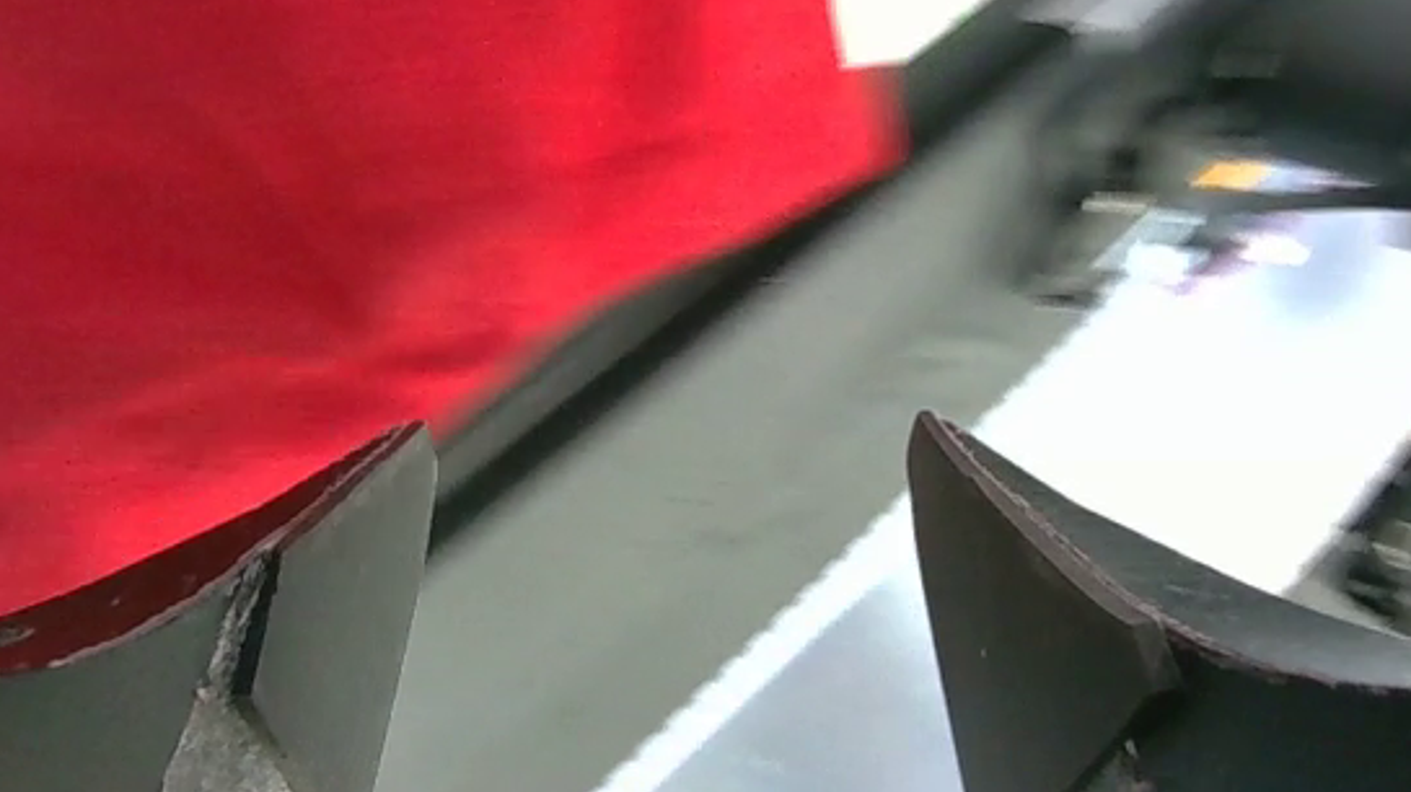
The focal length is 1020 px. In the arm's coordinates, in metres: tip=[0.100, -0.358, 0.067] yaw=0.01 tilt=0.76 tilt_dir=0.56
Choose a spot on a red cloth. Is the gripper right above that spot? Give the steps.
Red cloth: at (301, 45)
Going straight down, the gripper lands at: (495, 321)
Error right in the picture ~ -0.025 m
Error up in the picture ~ 0.053 m
Picture right, in the arm's axes = (cos(yaw), sin(yaw)) = (cos(0.01), sin(0.01)) = (1.000, 0.010)
Picture up, in the arm's axes = (-sin(yaw), cos(yaw)) = (-0.010, 1.000)
Move = error right * picture right + error up * picture up = -0.025 * (1.000, 0.010) + 0.053 * (-0.010, 1.000) = (-0.026, 0.053) m
New position = tip + move = (0.100, -0.358) + (-0.026, 0.053) = (0.074, -0.305) m
Length of the move = sqrt((-0.026)**2 + 0.053**2) = 0.059 m
Lined up (within 0.02 m)? 0.059 >= 0.02, so no
